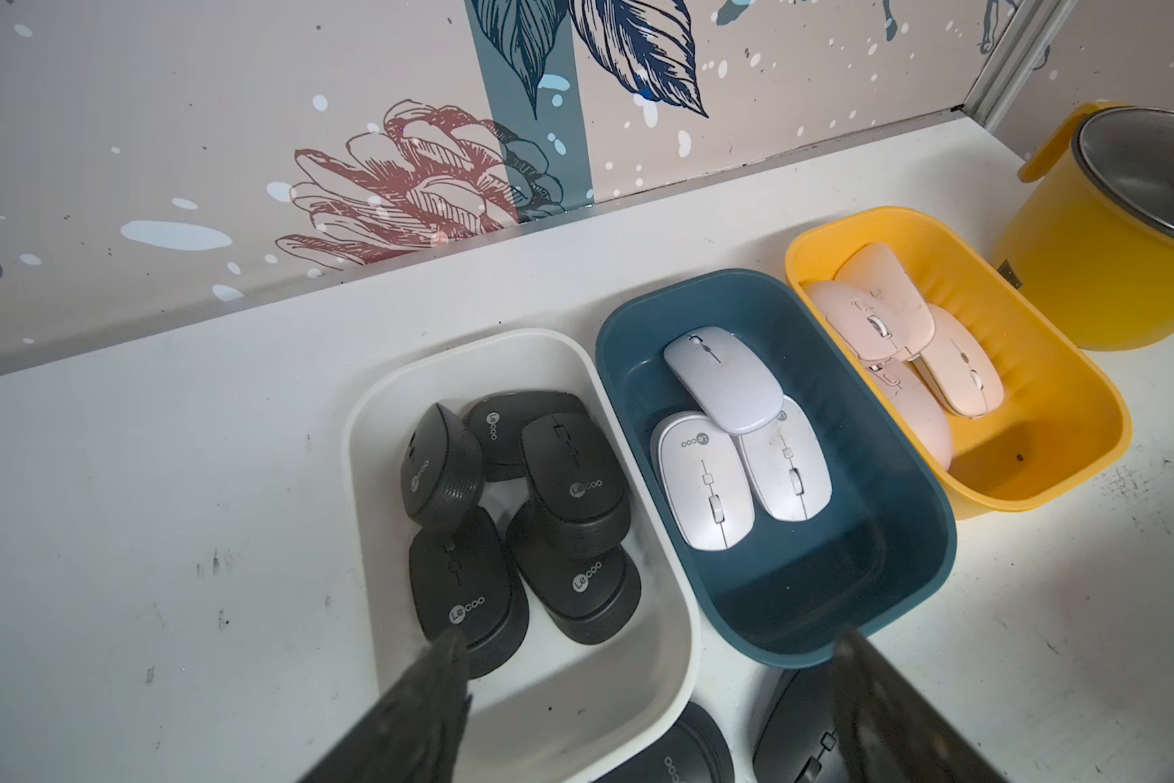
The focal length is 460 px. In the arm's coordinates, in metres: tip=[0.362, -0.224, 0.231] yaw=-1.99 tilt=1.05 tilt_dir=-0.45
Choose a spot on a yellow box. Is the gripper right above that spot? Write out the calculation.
Yellow box: pixel (1057, 430)
Going straight down, the gripper lands at: (630, 689)
Error right in the image ≈ 0.329 m
Error up in the image ≈ 0.156 m
Image right, in the arm's axes = (cos(yaw), sin(yaw)) = (cos(-1.99), sin(-1.99)) = (-0.407, -0.913)
Image up, in the arm's axes = (-sin(yaw), cos(yaw)) = (0.913, -0.407)
Move = error right · image right + error up · image up = 0.329 · (-0.407, -0.913) + 0.156 · (0.913, -0.407) = (0.009, -0.364) m
Goal = tip + move = (0.362, -0.224) + (0.009, -0.364) = (0.371, -0.588) m
Distance to move = √(0.009² + (-0.364)²) = 0.364 m
Lined up (within 0.02 m)? 0.364 ≥ 0.02, so no
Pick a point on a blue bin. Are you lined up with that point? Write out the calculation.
Blue bin: pixel (841, 569)
Going straight down, the gripper lands at: (630, 689)
Error right in the image ≈ 0.144 m
Error up in the image ≈ 0.064 m
Image right, in the arm's axes = (cos(yaw), sin(yaw)) = (cos(-1.99), sin(-1.99)) = (-0.407, -0.913)
Image up, in the arm's axes = (-sin(yaw), cos(yaw)) = (0.913, -0.407)
Move = error right · image right + error up · image up = 0.144 · (-0.407, -0.913) + 0.064 · (0.913, -0.407) = (0.000, -0.158) m
Goal = tip + move = (0.362, -0.224) + (0.000, -0.158) = (0.362, -0.382) m
Distance to move = √(0.000² + (-0.158)²) = 0.158 m
Lined up (within 0.02 m)? 0.158 ≥ 0.02, so no
